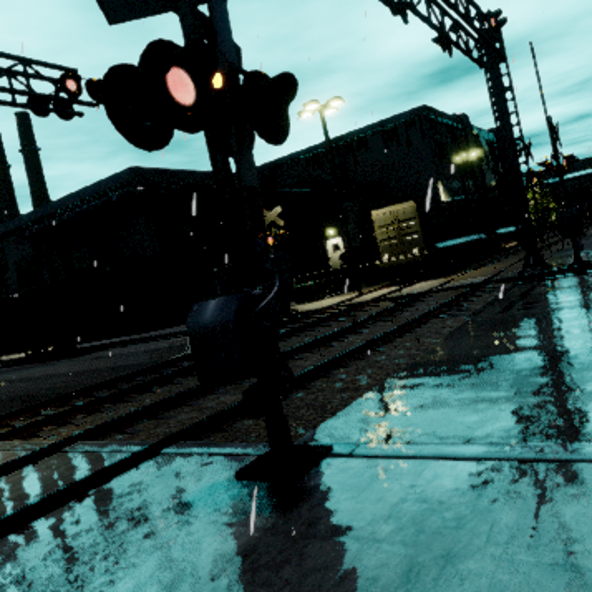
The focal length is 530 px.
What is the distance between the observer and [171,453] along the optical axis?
6.23 m

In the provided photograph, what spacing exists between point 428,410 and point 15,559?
4.59 meters

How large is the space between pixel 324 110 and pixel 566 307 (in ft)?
62.6

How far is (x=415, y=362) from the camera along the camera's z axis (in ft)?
31.4

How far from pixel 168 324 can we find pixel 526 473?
108ft

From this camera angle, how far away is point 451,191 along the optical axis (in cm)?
5883

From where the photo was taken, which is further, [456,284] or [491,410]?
[456,284]

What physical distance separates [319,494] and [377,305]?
16.7 m

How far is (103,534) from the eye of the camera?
439 cm

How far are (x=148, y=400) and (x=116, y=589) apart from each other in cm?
784

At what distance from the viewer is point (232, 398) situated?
361 inches

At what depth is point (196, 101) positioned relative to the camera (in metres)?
4.38

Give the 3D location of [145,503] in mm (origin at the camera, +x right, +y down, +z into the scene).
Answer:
(-1366, 1876, 4882)

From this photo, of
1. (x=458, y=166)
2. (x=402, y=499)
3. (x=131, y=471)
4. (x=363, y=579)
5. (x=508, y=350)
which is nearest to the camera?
(x=363, y=579)

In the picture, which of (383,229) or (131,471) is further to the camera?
(383,229)

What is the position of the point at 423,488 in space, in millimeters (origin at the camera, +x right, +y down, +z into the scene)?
(948, 1419, 3958)

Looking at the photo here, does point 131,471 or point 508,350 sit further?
point 508,350

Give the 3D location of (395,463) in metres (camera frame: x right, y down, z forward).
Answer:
(0.85, 1.42, 4.53)

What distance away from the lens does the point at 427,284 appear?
2416 centimetres

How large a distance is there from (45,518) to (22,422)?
705cm

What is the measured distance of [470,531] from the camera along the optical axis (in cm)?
325

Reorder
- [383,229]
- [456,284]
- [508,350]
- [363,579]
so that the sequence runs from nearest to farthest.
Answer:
[363,579]
[508,350]
[456,284]
[383,229]

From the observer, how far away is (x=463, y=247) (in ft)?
105
